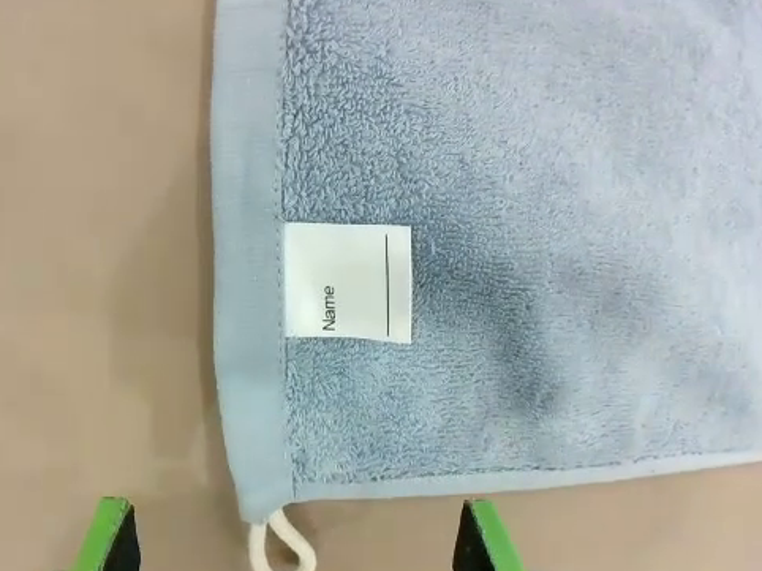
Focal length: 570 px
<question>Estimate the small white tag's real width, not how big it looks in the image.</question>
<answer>Somewhere near 3.4 cm.</answer>
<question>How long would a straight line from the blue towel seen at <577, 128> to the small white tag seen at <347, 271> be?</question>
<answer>It's about 8.1 cm.</answer>
